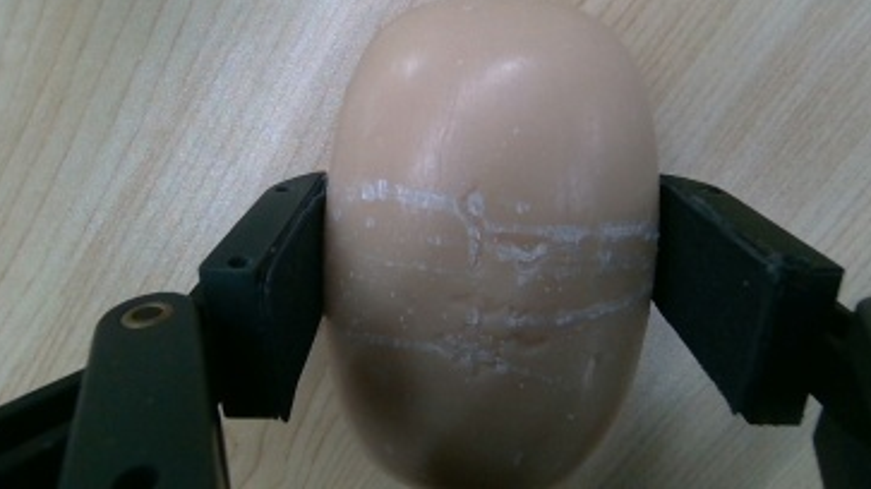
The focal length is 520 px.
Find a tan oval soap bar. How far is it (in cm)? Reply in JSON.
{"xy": [495, 185], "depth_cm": 6.9}
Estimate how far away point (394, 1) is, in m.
0.102
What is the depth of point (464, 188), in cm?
6.9
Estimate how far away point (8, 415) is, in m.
0.059
